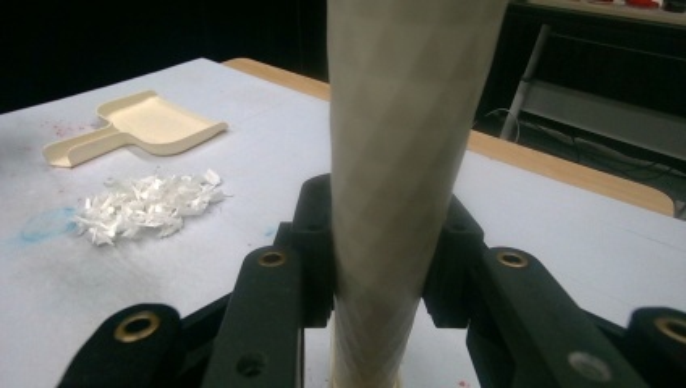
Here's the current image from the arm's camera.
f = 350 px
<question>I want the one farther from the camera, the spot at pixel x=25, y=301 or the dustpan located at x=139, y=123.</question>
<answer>The dustpan located at x=139, y=123, it's more distant.</answer>
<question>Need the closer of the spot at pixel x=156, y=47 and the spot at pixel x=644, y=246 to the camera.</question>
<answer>It's the spot at pixel x=644, y=246.</answer>
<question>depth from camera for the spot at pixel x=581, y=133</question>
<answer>157.2 cm.</answer>
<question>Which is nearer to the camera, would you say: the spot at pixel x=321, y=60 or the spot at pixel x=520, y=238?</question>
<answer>the spot at pixel x=520, y=238</answer>
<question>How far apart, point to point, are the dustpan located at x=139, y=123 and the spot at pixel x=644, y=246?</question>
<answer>Estimated: 61.7 cm.</answer>
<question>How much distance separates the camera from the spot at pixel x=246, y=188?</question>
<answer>The camera is 38.6 cm from the spot at pixel x=246, y=188.</answer>
